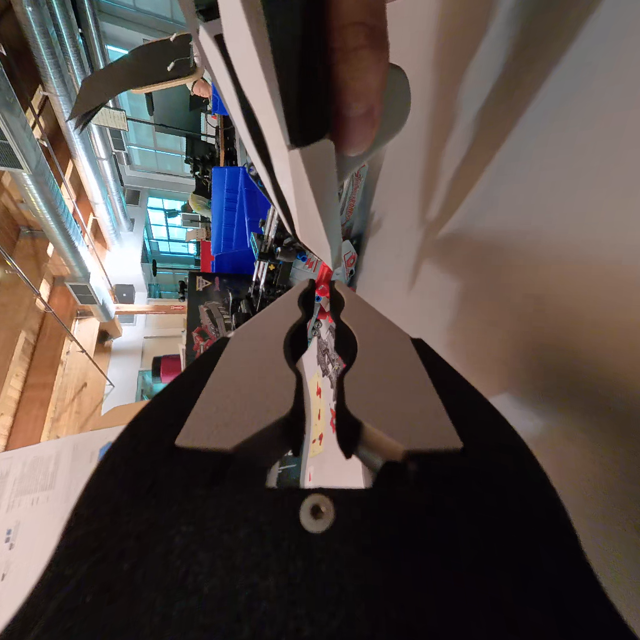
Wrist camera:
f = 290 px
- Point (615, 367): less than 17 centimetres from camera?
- yep
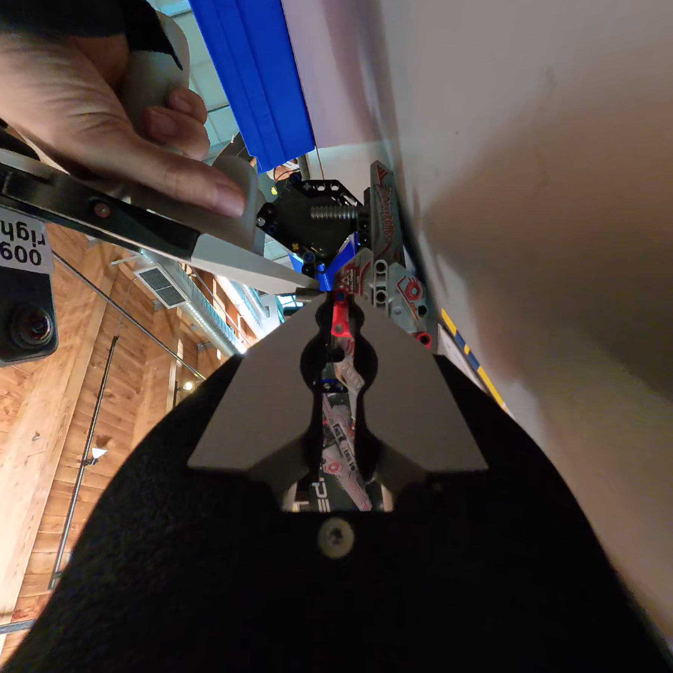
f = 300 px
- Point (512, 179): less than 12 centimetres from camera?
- yep
